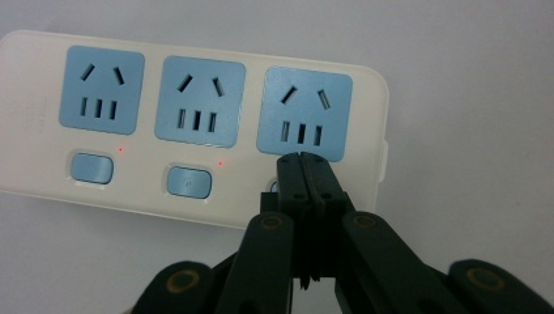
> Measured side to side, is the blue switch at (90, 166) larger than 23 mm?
No
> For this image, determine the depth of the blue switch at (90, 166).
12 cm
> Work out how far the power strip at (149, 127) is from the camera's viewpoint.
12 cm
